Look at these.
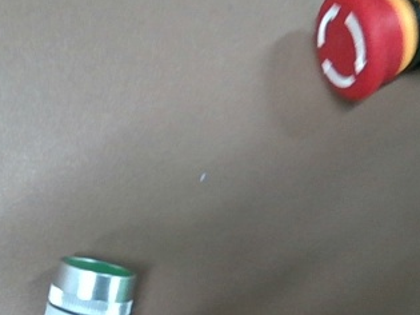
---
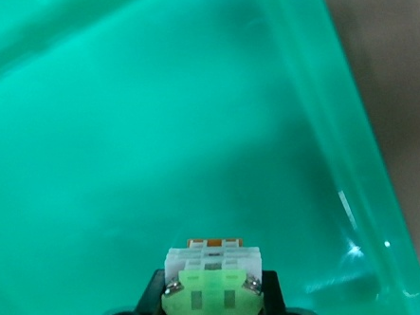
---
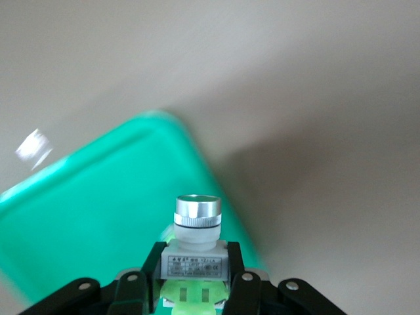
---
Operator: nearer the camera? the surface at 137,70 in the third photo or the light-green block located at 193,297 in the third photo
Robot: Going with the light-green block located at 193,297 in the third photo.
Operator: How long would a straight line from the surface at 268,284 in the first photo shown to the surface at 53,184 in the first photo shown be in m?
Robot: Just about 0.088 meters.
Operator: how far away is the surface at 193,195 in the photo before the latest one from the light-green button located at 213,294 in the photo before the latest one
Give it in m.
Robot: Around 0.087 meters, point to point.
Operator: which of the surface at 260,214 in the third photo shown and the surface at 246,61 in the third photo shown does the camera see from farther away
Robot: It's the surface at 260,214 in the third photo shown.
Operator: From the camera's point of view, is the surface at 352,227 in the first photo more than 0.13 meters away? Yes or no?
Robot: yes
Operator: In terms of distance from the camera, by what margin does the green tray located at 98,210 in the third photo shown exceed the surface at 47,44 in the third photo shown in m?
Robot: My estimate is 0.049 meters.
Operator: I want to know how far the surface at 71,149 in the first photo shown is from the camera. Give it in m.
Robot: Maybe 0.182 meters.
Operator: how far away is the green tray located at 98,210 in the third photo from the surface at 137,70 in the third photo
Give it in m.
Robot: About 0.171 meters, straight-line.
